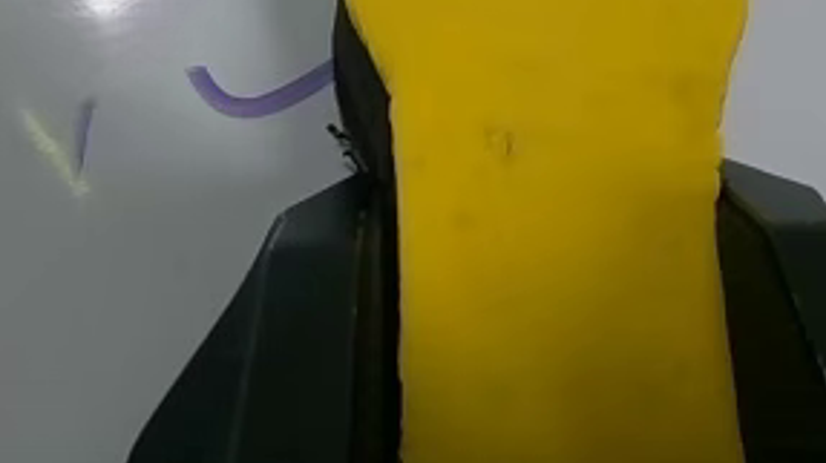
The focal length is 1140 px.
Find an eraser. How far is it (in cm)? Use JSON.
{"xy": [554, 283], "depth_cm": 7.9}
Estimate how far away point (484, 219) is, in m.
0.08
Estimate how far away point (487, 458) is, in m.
0.08
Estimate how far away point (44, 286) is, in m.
0.10
